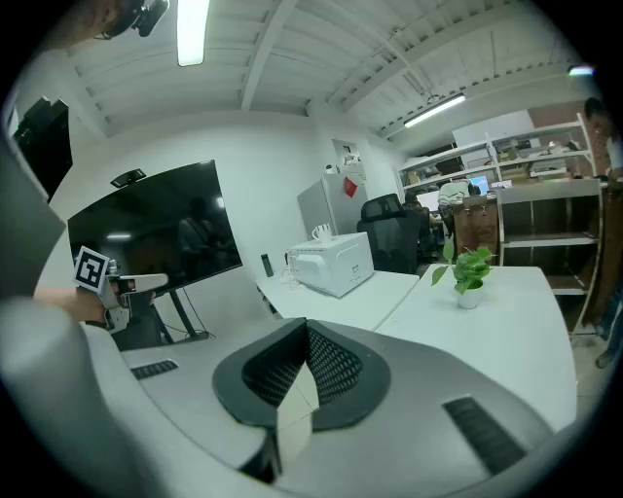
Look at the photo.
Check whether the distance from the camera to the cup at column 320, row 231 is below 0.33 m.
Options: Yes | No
No
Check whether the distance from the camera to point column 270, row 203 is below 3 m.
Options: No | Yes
Yes
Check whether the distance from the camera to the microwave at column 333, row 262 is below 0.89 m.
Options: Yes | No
Yes
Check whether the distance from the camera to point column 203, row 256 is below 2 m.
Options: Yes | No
Yes
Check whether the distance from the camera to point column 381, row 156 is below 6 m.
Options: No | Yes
Yes
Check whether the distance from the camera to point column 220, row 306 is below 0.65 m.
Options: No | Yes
No
